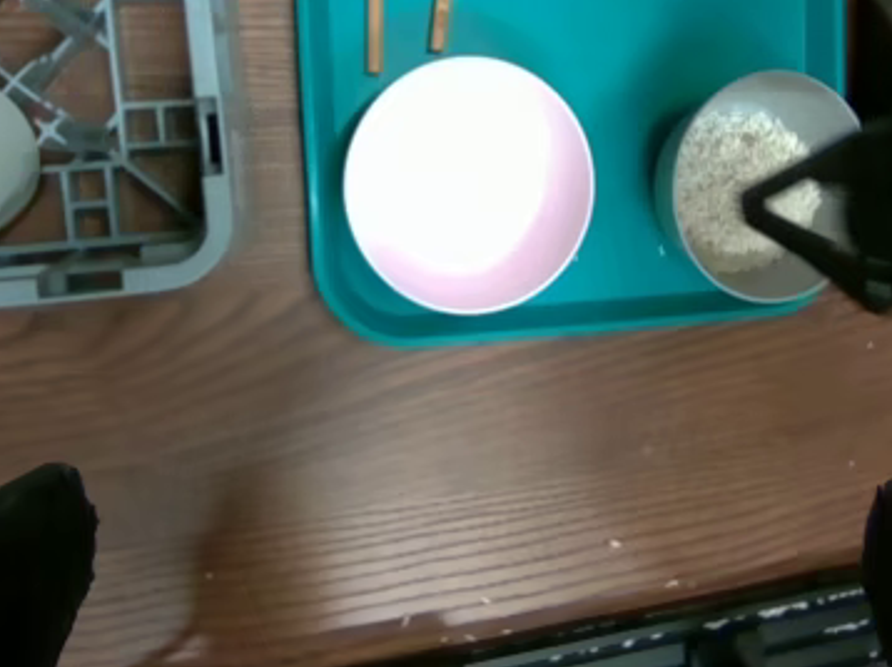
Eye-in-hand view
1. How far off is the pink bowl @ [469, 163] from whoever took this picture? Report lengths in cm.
40.6 centimeters
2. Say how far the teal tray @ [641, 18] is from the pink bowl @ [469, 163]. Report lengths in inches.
5.1 inches
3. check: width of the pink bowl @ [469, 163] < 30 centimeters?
yes
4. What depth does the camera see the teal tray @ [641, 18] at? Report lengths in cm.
44.3 centimeters
